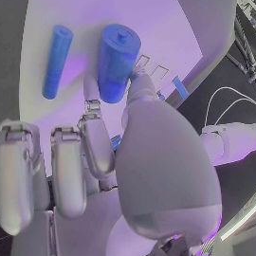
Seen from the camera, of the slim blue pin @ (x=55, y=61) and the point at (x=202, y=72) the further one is the point at (x=202, y=72).
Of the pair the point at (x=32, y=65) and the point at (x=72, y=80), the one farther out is the point at (x=72, y=80).
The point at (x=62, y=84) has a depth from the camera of 11.1 cm.
